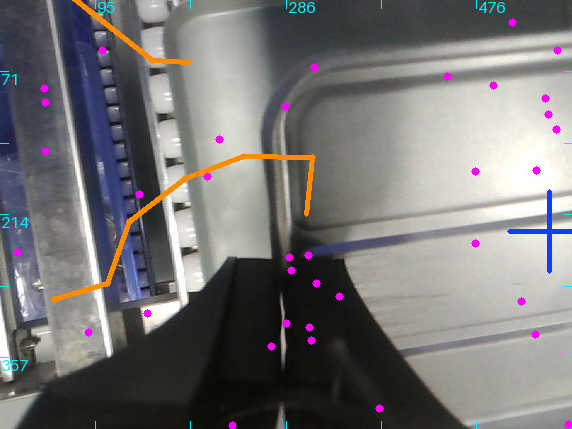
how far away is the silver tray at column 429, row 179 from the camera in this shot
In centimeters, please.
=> 13.0
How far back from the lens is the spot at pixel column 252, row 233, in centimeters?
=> 29.8
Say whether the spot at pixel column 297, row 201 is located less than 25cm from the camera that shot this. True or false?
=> True
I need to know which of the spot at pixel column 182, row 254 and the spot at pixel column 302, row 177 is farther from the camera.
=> spot at pixel column 182, row 254
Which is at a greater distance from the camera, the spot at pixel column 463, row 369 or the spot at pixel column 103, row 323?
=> spot at pixel column 103, row 323
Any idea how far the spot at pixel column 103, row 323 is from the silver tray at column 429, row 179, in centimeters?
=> 24.3
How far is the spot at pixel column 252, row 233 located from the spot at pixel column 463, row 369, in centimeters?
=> 17.1
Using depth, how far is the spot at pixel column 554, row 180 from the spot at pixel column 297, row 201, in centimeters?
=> 8.0
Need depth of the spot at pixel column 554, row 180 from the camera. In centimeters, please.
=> 13.5
